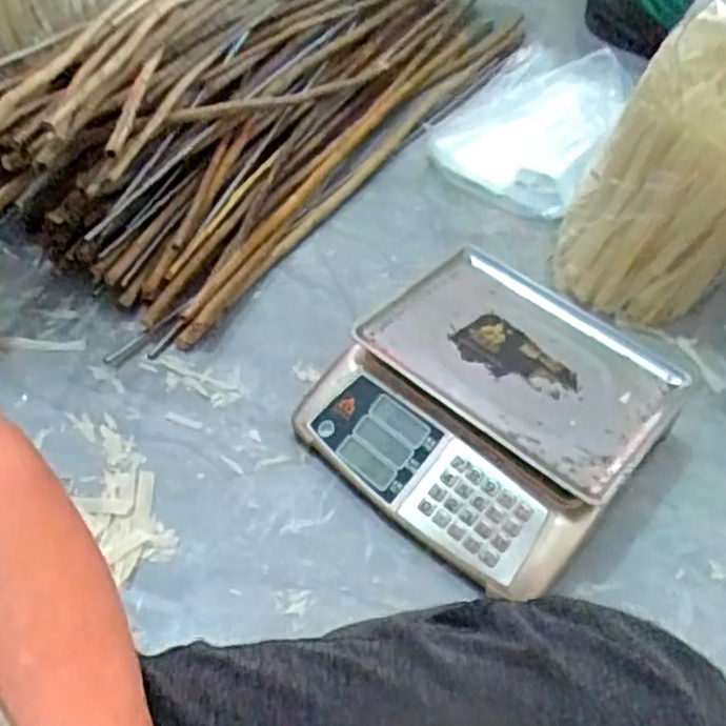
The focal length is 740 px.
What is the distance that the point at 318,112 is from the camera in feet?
4.178

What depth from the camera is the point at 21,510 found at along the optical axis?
1.011 feet

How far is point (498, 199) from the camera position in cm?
125.2

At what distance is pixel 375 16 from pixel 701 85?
2.495 ft

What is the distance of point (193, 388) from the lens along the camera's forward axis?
944 mm

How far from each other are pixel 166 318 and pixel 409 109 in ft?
2.356

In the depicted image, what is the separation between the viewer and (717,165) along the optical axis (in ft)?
2.834

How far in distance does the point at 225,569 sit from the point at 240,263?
422 millimetres

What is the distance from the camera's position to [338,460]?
2.791 ft

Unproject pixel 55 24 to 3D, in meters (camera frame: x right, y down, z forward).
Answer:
(-0.491, -0.540, 1.185)

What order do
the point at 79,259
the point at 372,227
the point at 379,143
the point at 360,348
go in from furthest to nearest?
1. the point at 379,143
2. the point at 372,227
3. the point at 79,259
4. the point at 360,348

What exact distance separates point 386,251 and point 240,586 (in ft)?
1.697

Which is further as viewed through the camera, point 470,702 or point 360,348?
point 360,348

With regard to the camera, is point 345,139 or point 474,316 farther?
point 345,139

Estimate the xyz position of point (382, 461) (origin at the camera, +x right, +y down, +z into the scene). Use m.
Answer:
(0.022, 0.111, 0.836)

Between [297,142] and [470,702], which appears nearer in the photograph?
[470,702]

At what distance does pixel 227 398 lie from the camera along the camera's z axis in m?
0.922

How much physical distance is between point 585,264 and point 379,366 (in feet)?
1.235

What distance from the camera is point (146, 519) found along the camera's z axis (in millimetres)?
794

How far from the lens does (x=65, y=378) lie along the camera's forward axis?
92.1cm

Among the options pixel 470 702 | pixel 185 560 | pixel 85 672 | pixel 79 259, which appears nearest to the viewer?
pixel 85 672

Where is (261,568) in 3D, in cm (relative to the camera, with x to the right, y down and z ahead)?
(-10.8, 21.8, 78.8)

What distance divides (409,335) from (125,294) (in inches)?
14.68
